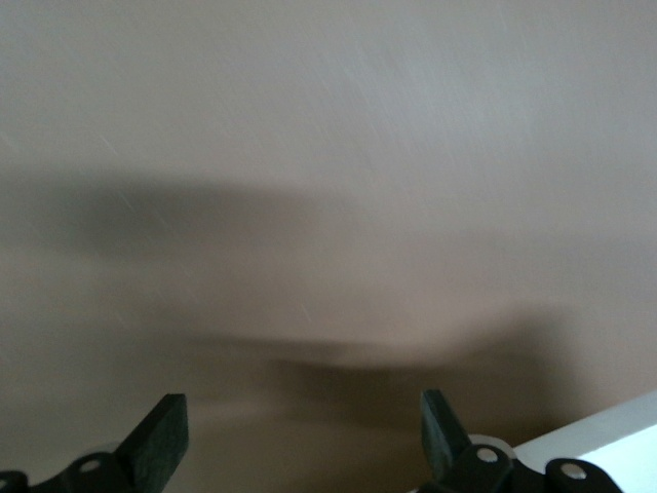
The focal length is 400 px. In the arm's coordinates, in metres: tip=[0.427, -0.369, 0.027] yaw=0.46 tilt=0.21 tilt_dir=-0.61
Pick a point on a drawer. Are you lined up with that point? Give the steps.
Drawer: at (605, 435)
Spot straight below the gripper: (303, 353)
Offset right in the picture ≈ 0.113 m
Offset up in the picture ≈ -0.007 m
Picture right, in the arm's axes = (cos(yaw), sin(yaw)) = (cos(0.46), sin(0.46)) = (0.896, 0.444)
Picture up, in the arm's axes = (-sin(yaw), cos(yaw)) = (-0.444, 0.896)
Move = offset right × picture right + offset up × picture up = 0.113 × (0.896, 0.444) + (-0.007) × (-0.444, 0.896) = (0.104, 0.044) m
Goal = tip + move = (0.427, -0.369) + (0.104, 0.044) = (0.531, -0.325) m
Length of the move = √(0.104² + 0.044²) = 0.113 m
Lined up (within 0.02 m)? 0.113 ≥ 0.02, so no
